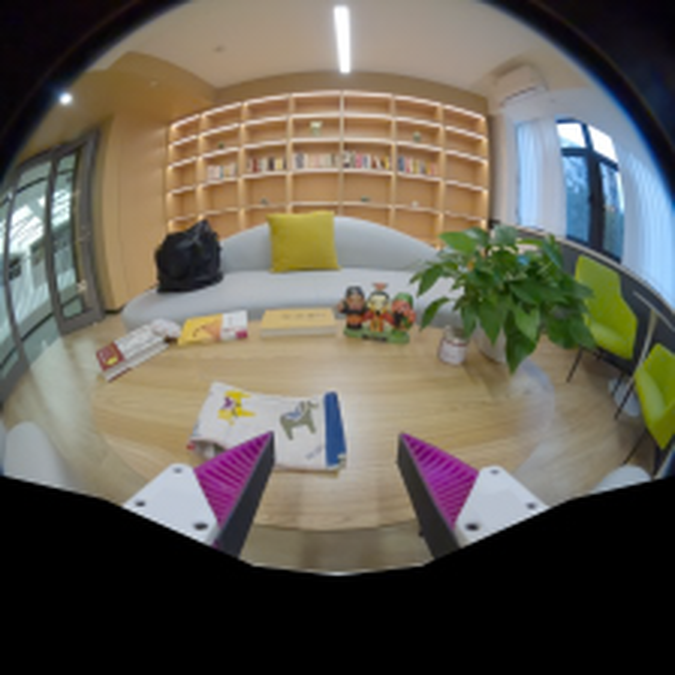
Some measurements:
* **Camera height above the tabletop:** 33 cm
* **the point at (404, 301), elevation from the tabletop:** 10 cm
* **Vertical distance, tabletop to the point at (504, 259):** 27 cm
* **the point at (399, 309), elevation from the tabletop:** 9 cm
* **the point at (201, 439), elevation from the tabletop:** 4 cm
